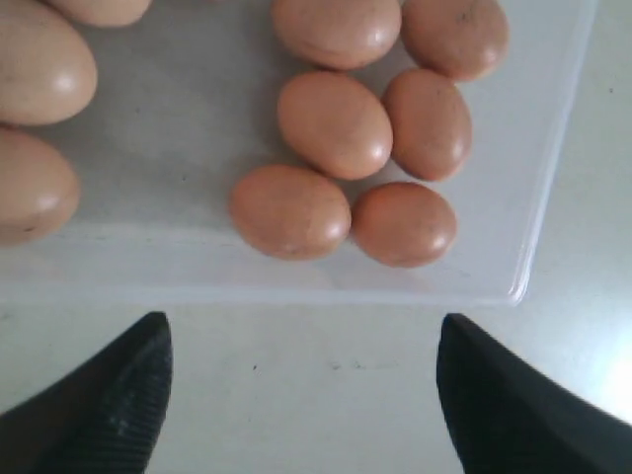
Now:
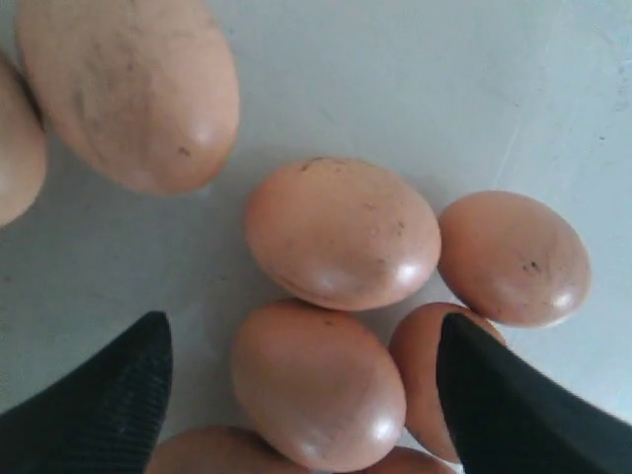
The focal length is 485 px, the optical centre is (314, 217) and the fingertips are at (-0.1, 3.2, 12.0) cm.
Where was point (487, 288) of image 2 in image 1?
[435, 45]
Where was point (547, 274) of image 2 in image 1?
[473, 22]
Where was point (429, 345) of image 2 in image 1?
[404, 93]
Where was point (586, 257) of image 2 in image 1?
[502, 15]
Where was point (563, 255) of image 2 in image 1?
[483, 7]
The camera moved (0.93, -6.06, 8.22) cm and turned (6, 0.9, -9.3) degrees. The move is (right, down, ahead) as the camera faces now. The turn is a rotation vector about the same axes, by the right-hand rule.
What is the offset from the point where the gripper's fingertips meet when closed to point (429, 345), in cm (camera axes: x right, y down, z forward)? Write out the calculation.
Same point in image 1: (404, 93)
Lens distortion: small
With the camera's turn undone = (404, 93) rotated by (-6, -0.9, 9.3) degrees = (409, 161)
Disparity in y = 161 - 345 = -184 px
Pixels from centre = 161 - 217 = -56 px
Depth = (focal length * move down - pixels from centre * move ahead) / disparity = (485 * (-6.06) - (-56) * 8.22) / (-184) = (-2939.1 - (-460.32)) / (-184) = -2478.78 / (-184) = 13.5 cm
Right of the camera = (x - centre x) * depth / focal length = (429 - 314) * 13.5 / 485 = 3.2 cm
Down from the camera = (y - centre y) * depth / focal length = (345 - 217) * 13.5 / 485 = 3.6 cm
From the fingertips = (right, down, depth) - fingertips = (3.2, 3.6, 13.5) - (-0.1, 3.2, 12.0) = (3.3, 0.4, 1.5) cm
Between the fingers? maybe
